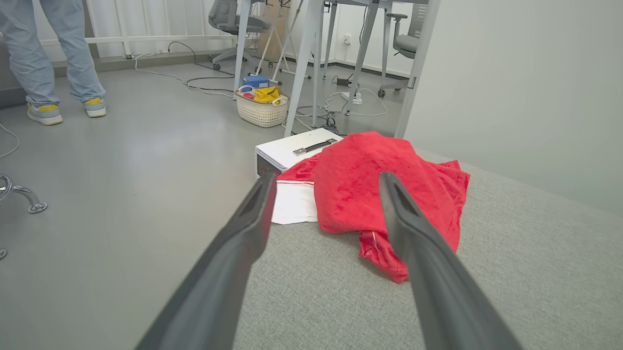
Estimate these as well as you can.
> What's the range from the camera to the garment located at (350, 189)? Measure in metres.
0.314 m
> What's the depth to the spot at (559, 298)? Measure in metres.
0.251 m
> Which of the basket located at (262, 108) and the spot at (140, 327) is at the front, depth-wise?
the spot at (140, 327)
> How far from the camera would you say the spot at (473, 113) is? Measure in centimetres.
67.3 cm
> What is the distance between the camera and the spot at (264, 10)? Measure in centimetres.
262.4 cm
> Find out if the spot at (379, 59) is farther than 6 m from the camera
no
